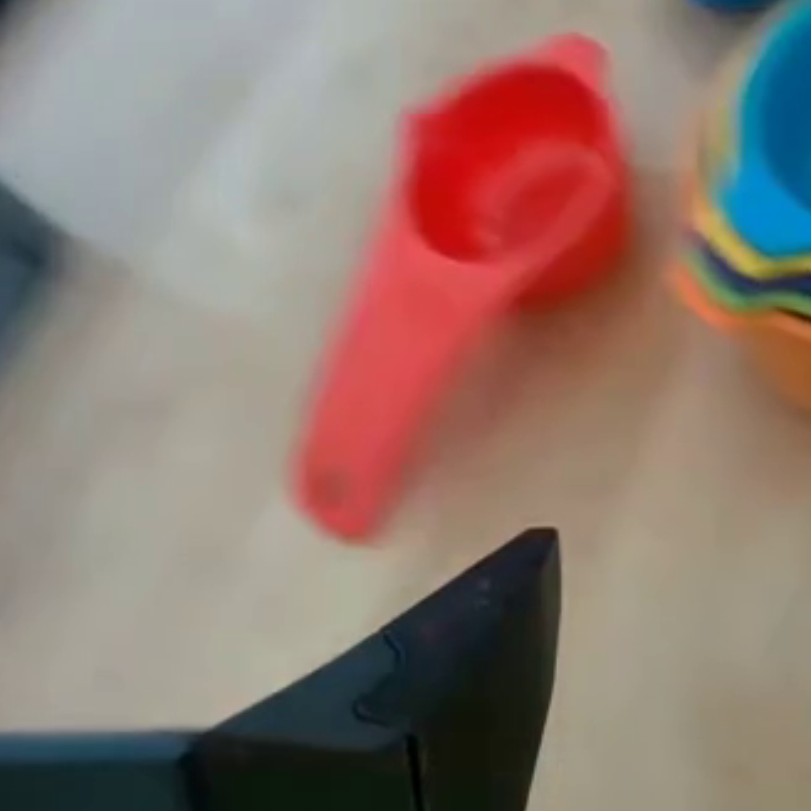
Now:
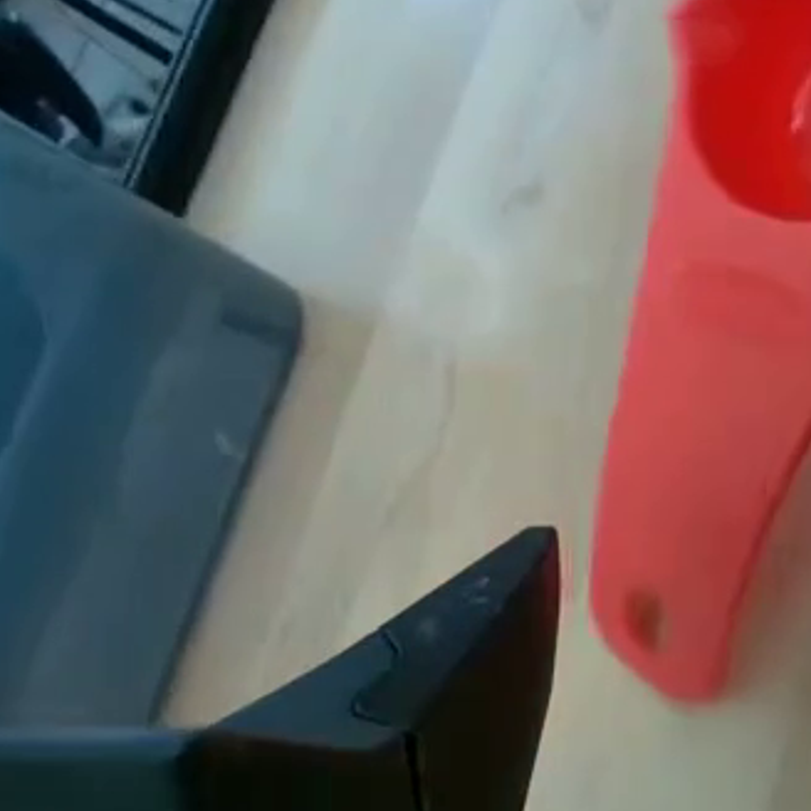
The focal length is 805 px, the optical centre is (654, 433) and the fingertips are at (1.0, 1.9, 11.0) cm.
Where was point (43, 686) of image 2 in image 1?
out of view
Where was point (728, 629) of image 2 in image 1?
[375, 495]
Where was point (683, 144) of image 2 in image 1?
[400, 200]
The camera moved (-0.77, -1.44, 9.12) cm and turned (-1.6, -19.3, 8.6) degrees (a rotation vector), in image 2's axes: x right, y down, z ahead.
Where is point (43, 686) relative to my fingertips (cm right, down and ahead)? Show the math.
In image 1: out of view, so can't triangulate
Estimated depth ≈ 19.2 cm
Right of the camera ≈ -14.8 cm
Down from the camera ≈ 6.1 cm
Offset = (right, down, depth) - fingertips = (-14.8, 6.1, 19.2) - (1.0, 1.9, 11.0) = (-15.8, 4.2, 8.2) cm
Between the fingers? no
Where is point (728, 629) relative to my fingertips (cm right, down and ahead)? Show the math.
In image 1: (375, 495)
Lens distortion: small
Without the rotation = (375, 495) rotated by (1.6, 19.3, -8.6) degrees = (666, 489)
Shift in y = 489 - 629 = -140 px
Pixels from centre = 489 - 433 = 56 px
Depth = (focal length × move down - pixels from centre × move ahead) / shift = (805 × (-1.44) - 56 × 9.12) / (-140) = (-1159.2 - 510.72) / (-140) = -1669.92 / (-140) = 11.9 cm
Right of the camera = (x - centre x) × depth / focal length = (728 - 654) × 11.9 / 805 = 1.1 cm
Down from the camera = (y - centre y) × depth / focal length = (629 - 433) × 11.9 / 805 = 2.9 cm
Offset = (right, down, depth) - fingertips = (1.1, 2.9, 11.9) - (1.0, 1.9, 11.0) = (0.1, 1.0, 0.9) cm
Between the fingers? maybe
